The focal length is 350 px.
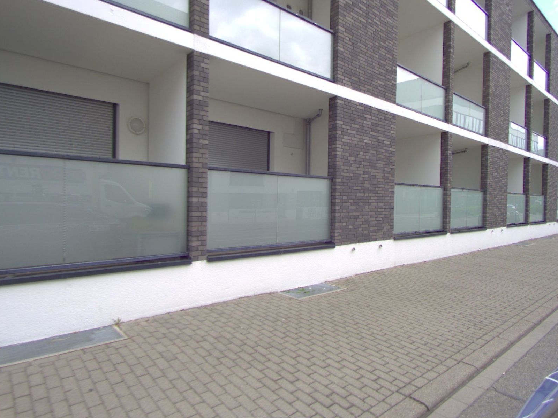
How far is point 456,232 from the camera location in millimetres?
9719

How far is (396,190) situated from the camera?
7.61 metres

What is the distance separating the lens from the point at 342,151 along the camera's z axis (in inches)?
253

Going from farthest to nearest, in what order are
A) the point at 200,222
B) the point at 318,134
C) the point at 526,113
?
the point at 526,113 → the point at 318,134 → the point at 200,222

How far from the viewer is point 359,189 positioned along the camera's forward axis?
267 inches

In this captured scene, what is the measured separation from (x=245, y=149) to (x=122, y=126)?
253 cm

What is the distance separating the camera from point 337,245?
254 inches

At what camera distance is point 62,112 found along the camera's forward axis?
5.21 m

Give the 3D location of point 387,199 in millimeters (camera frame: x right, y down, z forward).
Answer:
(2346, -199, 7463)

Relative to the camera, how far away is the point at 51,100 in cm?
512

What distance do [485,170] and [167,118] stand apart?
10.4m

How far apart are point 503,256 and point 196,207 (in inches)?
338

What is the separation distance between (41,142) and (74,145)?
1.37 feet

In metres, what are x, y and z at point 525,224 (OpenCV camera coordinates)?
(9.77, 0.58, 13.75)

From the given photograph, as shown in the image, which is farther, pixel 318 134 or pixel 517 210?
pixel 517 210

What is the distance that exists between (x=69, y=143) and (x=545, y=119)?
20.2 metres

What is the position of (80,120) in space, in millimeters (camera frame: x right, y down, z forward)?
(-3076, -1323, 5338)

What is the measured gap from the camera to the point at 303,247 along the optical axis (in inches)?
230

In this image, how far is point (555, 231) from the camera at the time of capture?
16718mm

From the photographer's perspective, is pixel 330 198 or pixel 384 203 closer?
pixel 330 198

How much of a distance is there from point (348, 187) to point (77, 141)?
467 centimetres

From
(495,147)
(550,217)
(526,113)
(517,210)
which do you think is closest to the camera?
(495,147)

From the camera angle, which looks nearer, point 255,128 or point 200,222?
point 200,222
